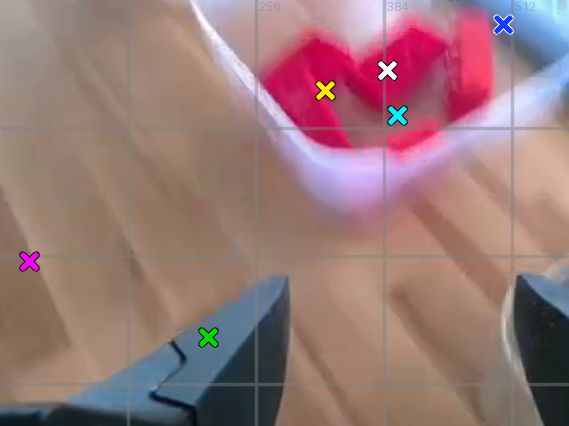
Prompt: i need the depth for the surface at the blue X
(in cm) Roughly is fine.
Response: 35 cm, roughly.

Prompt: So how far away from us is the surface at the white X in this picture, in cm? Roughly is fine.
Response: The surface at the white X sits about 32 cm away.

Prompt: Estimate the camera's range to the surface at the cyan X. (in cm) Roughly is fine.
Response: Roughly 33 cm.

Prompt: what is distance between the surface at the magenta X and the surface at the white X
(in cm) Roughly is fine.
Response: I get 22 cm.

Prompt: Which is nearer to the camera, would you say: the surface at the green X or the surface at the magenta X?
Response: Should be the surface at the green X.

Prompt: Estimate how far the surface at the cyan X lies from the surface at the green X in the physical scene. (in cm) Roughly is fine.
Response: Around 27 cm.

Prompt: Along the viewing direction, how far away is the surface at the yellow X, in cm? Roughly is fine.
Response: The surface at the yellow X sits about 32 cm away.

